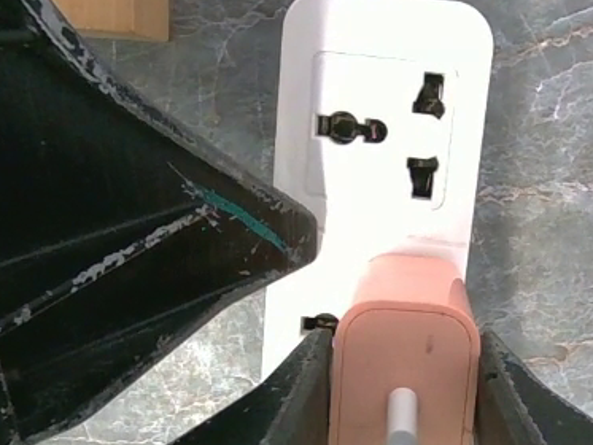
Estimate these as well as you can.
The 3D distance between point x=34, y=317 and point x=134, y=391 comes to 0.113 m.
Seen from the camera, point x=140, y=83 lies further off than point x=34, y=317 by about 0.091 m.
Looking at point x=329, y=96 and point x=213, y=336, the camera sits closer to point x=329, y=96.
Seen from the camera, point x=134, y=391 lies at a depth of 0.218 m.
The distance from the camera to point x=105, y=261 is 0.120 m.
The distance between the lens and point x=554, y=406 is 0.095 m.
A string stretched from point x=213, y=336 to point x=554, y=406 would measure 0.131 m.
